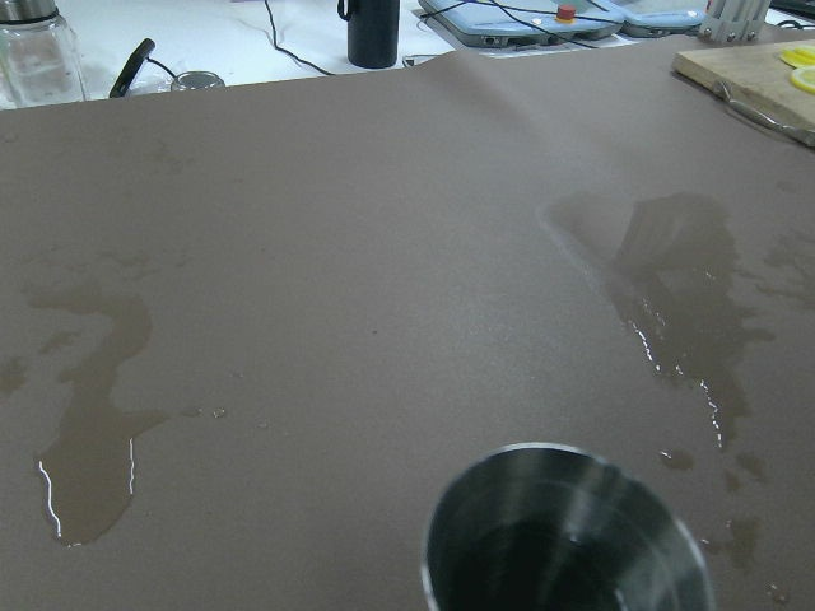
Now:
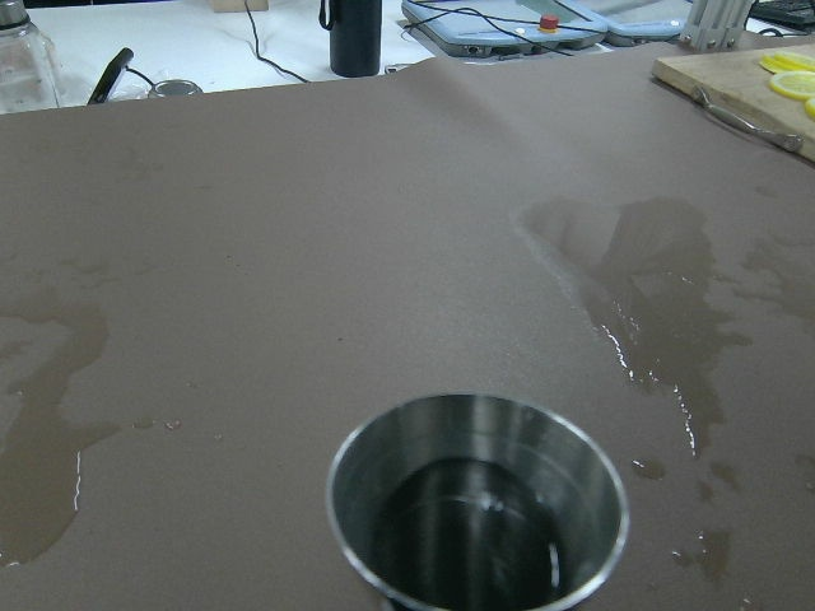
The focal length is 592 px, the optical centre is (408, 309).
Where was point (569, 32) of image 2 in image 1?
[586, 22]
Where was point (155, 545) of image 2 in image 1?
[209, 528]
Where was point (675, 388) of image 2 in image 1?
[701, 382]
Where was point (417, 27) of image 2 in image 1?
[433, 17]
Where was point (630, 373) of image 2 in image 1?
[657, 367]
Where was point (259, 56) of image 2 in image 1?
[276, 46]
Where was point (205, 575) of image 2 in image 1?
[258, 557]
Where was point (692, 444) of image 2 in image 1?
[718, 437]
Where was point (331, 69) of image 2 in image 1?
[349, 59]
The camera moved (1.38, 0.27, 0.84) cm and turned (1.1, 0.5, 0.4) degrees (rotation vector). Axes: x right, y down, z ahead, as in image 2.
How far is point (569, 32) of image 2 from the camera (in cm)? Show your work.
In image 1: (586, 22)
Lens distortion: small
Without the rotation = (586, 22) rotated by (-1.1, -0.5, -0.4) degrees = (577, 35)
Parallax in x = 577 − 569 = 8 px, too small to triangulate
Depth ≈ 94.6 cm
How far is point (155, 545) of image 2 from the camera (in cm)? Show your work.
In image 1: (209, 528)
Lens distortion: small
Without the rotation = (209, 528) rotated by (-1.1, -0.5, -0.4) degrees = (203, 543)
Parallax in x = 203 − 155 = 48 px
Pixels from centre = 203 − 408 = -205 px
Depth = (focal length × move right − pixels from centre × move ahead) ÷ parallax = (592 × 1.38 − (-205) × 0.84) ÷ 48 = (816.96 − (-172.2)) ÷ 48 = 989.16 ÷ 48 = 20.6 cm
